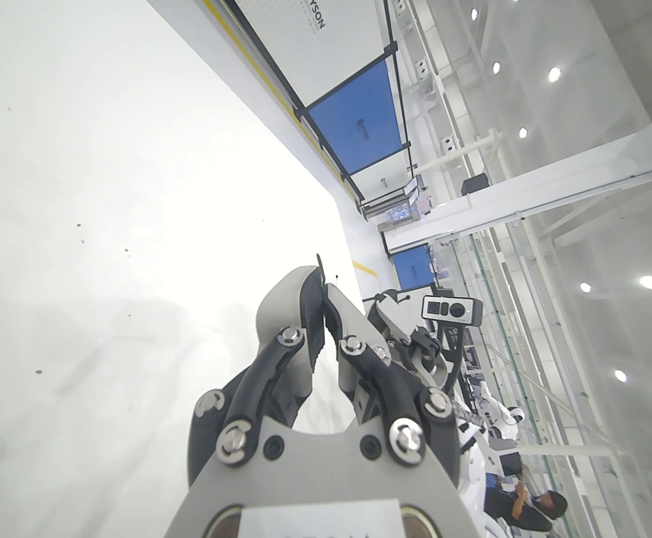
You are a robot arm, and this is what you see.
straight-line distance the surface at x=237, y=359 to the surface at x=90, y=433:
12 cm
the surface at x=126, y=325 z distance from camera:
16 cm
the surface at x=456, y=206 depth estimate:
316 cm
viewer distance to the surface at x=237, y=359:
24 cm
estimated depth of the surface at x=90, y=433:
13 cm
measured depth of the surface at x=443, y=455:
6 cm
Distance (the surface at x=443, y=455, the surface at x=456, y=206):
376 cm
